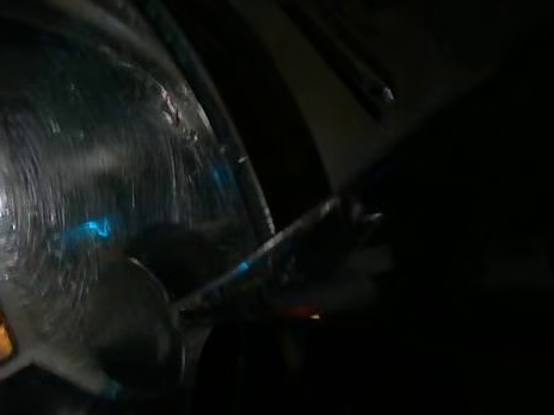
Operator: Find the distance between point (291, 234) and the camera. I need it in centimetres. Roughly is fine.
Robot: 9 cm
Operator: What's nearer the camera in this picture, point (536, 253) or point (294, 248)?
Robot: Point (294, 248)
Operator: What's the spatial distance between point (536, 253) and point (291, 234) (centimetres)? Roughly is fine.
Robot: 7 cm
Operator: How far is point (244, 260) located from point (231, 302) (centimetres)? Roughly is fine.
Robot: 1 cm
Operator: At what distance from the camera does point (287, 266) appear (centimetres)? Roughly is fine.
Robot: 9 cm
